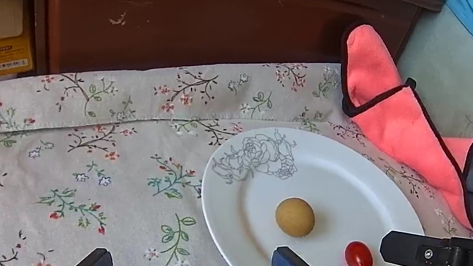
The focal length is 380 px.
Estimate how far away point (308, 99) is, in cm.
39.1
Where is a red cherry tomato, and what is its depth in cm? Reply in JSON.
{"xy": [360, 257], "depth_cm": 24.9}
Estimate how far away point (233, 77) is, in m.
0.35
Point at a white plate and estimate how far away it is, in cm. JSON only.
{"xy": [292, 145], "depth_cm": 34.1}
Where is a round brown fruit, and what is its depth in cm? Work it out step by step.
Pixel: (295, 215)
Opposite edges: (294, 197), (294, 237)
Size in pixels = 237 − 197 = 40 px
Actual size ≈ 3.0 cm
Depth = focal length × actual size ÷ size in pixels = 380 × 3.0 ÷ 40 = 28.5 cm
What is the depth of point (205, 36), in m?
0.35
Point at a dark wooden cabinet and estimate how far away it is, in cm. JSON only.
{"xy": [217, 8], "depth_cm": 32.9}
